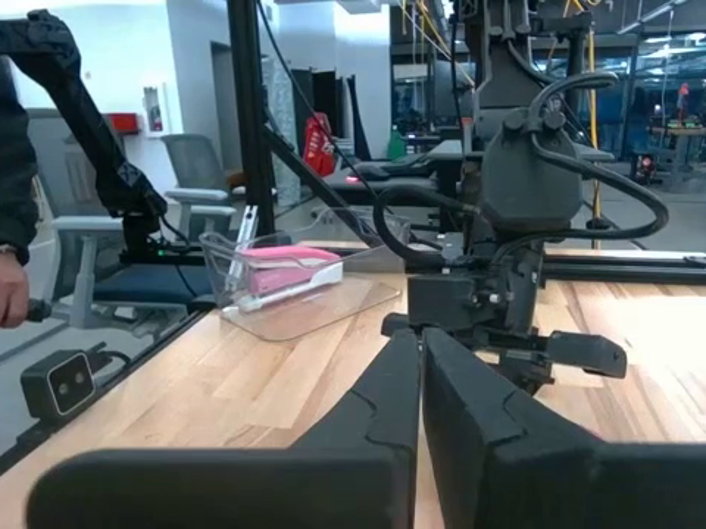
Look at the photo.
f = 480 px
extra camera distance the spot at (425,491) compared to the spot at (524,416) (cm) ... 26.2
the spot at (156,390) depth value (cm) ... 46.7
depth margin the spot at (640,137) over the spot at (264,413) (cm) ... 435.3
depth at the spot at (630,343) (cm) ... 51.6
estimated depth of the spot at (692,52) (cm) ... 443.0
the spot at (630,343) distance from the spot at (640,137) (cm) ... 521.9
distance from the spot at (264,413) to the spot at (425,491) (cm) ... 16.3
